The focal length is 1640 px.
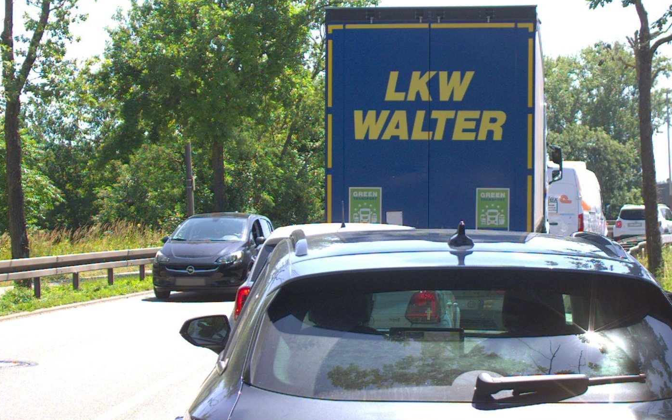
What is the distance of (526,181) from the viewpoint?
19.8 meters

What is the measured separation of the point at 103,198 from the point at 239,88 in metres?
21.9

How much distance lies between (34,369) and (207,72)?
76.4 ft

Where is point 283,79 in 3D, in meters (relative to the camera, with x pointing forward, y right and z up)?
(42.01, -1.35, 3.32)

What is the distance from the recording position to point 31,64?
91.4ft

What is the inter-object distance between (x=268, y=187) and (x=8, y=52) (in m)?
26.3

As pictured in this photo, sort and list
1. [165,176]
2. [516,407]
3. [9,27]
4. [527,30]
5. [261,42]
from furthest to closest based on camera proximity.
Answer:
[165,176]
[261,42]
[9,27]
[527,30]
[516,407]

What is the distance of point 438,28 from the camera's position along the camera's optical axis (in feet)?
65.3

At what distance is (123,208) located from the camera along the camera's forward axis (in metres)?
55.4

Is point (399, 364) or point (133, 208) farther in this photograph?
point (133, 208)

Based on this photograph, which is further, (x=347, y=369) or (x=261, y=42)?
(x=261, y=42)

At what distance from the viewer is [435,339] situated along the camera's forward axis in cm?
419

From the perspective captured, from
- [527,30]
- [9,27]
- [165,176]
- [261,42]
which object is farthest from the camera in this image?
[165,176]

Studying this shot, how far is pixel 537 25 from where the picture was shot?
19.8 m

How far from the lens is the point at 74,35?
2838cm

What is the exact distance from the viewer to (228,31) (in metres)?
38.4

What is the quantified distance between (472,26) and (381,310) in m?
15.7

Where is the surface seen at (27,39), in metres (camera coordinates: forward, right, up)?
(27.20, -5.11, 2.82)

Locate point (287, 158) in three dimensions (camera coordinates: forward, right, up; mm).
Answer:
(54670, -1624, 1684)

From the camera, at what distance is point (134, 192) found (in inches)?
2195

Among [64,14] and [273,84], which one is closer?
[64,14]

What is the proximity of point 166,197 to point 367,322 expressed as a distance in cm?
4903

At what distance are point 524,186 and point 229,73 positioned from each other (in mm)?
19896
